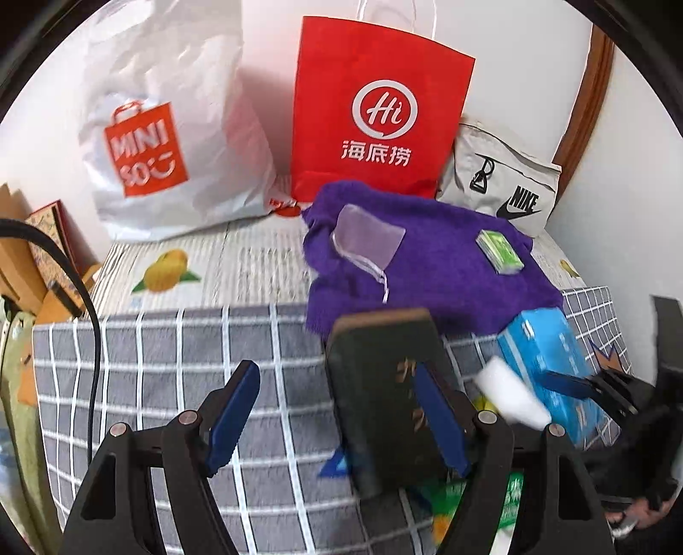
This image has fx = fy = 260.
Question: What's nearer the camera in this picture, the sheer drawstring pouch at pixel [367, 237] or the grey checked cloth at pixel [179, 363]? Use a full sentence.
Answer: Of the sheer drawstring pouch at pixel [367, 237] and the grey checked cloth at pixel [179, 363], the camera is closer to the grey checked cloth.

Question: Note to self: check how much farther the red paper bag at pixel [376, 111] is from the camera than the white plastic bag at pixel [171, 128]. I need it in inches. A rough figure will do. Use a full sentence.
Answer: The depth gap between the white plastic bag at pixel [171, 128] and the farther red paper bag at pixel [376, 111] is 4 in.

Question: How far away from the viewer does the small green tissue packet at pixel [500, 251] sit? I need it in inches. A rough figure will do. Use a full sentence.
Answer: From the lens, the small green tissue packet at pixel [500, 251] is about 13 in away.

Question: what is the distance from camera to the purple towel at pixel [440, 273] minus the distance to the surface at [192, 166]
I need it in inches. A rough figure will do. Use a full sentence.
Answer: The depth gap between the surface at [192, 166] and the farther purple towel at pixel [440, 273] is 4 in.

